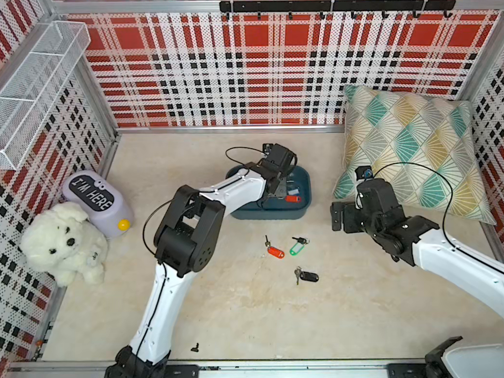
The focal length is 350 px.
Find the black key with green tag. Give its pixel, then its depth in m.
(297, 247), 0.957 m
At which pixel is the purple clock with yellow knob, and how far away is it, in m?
(102, 204), 0.922 m
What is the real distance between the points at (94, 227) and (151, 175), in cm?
25.2
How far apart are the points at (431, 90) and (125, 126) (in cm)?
105.8
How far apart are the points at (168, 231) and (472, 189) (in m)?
0.789
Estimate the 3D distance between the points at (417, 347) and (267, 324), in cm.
34.4
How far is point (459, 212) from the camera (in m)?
0.944
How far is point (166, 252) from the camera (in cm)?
61.0
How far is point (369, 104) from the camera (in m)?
1.083
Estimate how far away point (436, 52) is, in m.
1.055
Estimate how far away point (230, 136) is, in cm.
125.3
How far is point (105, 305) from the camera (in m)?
0.860
